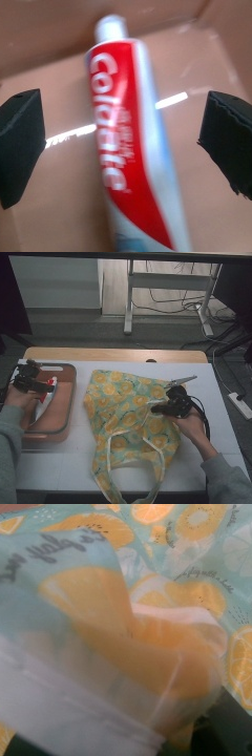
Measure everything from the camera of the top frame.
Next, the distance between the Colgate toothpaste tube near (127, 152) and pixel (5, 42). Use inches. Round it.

4 inches

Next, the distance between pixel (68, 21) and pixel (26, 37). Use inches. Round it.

1 inch

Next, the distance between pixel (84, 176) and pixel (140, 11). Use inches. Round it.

5 inches

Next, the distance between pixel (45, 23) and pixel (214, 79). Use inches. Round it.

5 inches

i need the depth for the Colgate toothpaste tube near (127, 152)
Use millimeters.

113 millimeters

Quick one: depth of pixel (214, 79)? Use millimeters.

167 millimeters

